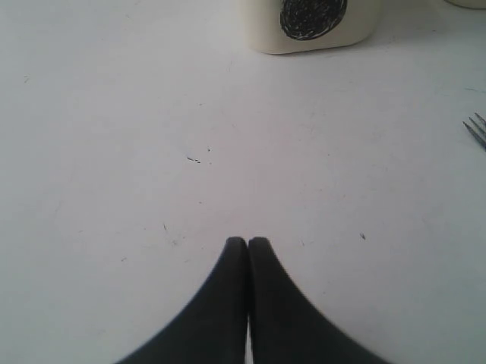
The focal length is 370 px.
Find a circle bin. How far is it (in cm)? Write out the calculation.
Location: (311, 26)
Opposite edges: (244, 26), (374, 26)
Size in pixels = 374 - 244 = 130 px
Actual size: about 12.4 cm
Distance from the camera = focal length * actual size / size in pixels = 370 * 12.4 / 130 = 35.3 cm
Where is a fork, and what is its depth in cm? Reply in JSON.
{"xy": [478, 127], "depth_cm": 31.6}
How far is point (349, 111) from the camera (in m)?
0.337
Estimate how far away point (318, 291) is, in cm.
24.1
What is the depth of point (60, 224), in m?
0.291
